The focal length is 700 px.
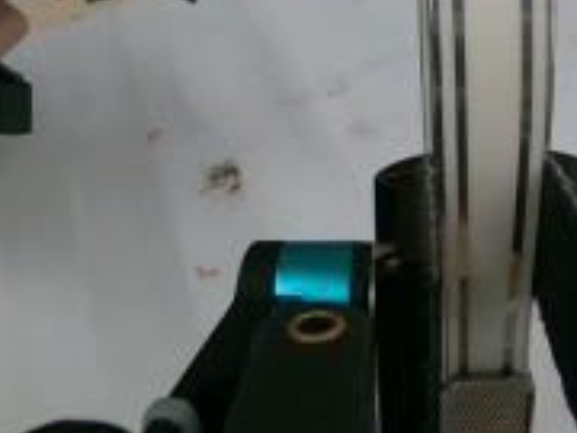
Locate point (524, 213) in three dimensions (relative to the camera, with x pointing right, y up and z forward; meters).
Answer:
(0.031, 0.000, 0.087)

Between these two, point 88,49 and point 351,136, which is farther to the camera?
point 88,49

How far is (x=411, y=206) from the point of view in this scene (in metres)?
0.09

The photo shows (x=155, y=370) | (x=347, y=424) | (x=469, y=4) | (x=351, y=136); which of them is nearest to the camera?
(x=347, y=424)

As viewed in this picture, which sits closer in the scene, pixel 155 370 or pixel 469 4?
pixel 469 4

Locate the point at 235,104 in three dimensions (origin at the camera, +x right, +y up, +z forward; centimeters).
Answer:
(-2.7, 6.1, 38.7)

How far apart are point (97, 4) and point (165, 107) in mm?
134

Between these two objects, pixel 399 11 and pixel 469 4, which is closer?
pixel 469 4

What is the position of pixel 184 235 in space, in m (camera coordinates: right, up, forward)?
(-0.046, -0.008, 0.336)

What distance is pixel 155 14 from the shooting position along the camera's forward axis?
0.45 metres

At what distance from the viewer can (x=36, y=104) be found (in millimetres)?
416

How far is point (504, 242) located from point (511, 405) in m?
0.03

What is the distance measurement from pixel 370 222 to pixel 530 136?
237mm

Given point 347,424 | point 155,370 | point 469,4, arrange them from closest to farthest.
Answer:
point 347,424 → point 469,4 → point 155,370

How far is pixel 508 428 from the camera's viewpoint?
0.10 meters

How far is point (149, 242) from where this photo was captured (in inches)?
13.28

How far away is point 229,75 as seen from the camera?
1.326 ft

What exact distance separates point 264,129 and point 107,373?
0.467 feet

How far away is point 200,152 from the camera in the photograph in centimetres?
36.9

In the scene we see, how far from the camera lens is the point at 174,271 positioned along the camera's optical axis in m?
0.32

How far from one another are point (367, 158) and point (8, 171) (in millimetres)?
184

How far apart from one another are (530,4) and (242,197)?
270 millimetres

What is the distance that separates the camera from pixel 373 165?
0.34 m
